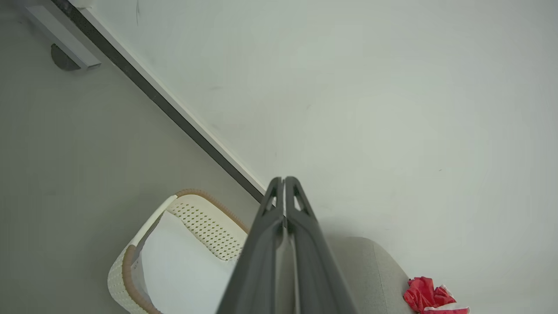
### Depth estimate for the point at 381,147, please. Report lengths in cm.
Its depth is about 64.2 centimetres.

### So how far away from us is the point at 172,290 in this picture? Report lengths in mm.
394 millimetres from the camera.

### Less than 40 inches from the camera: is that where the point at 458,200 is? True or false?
true

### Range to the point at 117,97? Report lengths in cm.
56.5 centimetres.

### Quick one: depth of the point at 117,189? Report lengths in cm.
Estimated at 46.5 centimetres.

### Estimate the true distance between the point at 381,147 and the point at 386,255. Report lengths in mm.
Just about 347 millimetres.

